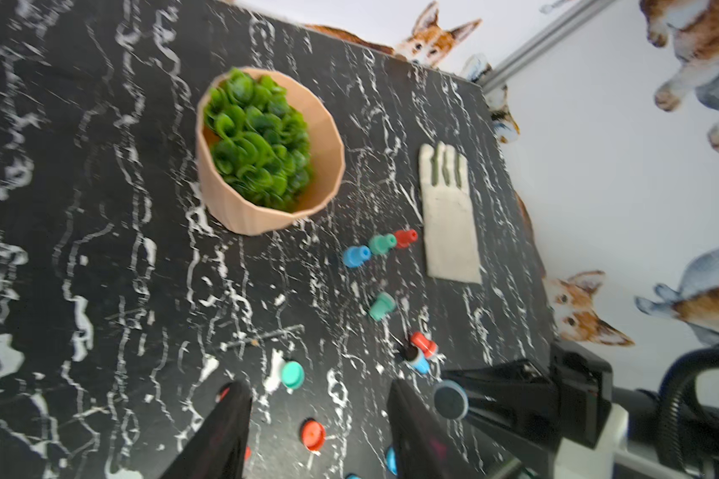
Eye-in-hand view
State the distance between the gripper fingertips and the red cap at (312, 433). 27.3 cm.
